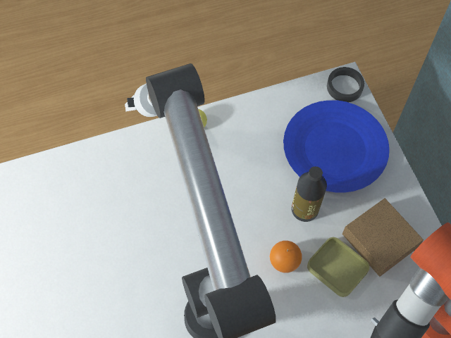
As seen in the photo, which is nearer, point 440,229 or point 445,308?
point 440,229

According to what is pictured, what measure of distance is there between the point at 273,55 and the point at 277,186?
3.743 ft

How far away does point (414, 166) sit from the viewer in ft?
8.211

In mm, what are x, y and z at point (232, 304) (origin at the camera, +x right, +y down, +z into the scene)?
(11, 221, 1269)

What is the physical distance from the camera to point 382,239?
1.787 meters

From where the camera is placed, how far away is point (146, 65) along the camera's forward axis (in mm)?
2895

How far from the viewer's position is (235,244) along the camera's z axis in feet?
4.423

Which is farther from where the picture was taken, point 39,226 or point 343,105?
point 343,105

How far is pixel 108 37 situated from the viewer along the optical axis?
2.948 meters

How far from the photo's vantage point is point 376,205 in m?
1.825

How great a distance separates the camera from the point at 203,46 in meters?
2.943

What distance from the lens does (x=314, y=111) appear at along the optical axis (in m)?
1.979

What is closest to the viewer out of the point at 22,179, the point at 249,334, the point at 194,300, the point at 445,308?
the point at 194,300

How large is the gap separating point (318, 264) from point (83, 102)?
132.8 cm

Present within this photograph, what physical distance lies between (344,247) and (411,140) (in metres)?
0.774

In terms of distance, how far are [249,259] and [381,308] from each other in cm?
31.7

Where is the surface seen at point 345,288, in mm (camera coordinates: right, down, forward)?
(273, 272, 1775)
